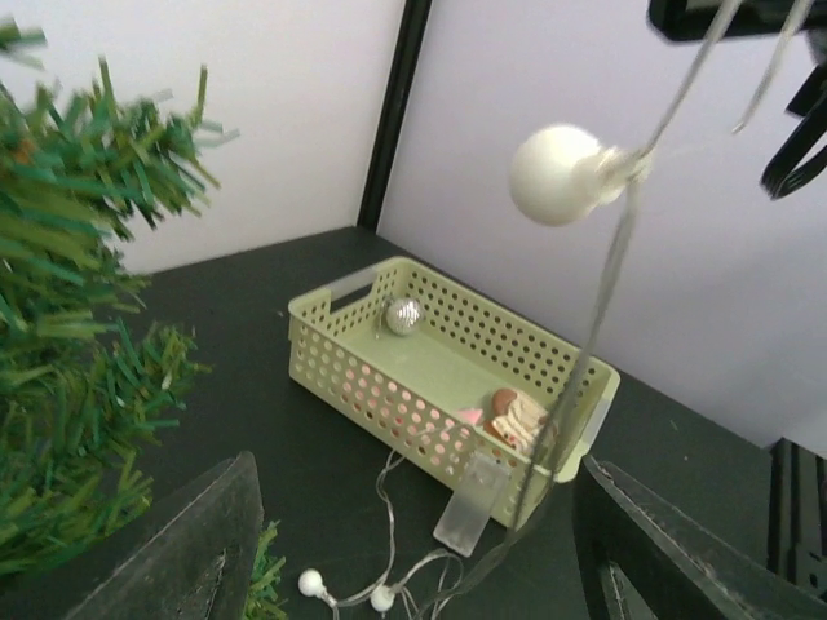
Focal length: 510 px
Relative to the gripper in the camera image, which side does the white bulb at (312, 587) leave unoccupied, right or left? right
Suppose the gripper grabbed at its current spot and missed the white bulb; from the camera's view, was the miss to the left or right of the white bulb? right
